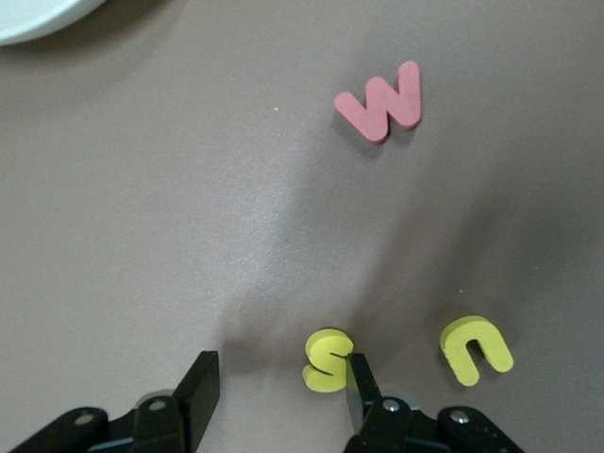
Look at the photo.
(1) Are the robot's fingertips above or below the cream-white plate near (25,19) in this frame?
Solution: Below.
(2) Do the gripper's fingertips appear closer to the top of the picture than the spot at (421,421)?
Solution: Yes.
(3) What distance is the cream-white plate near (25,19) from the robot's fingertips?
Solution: Approximately 7.3 inches.
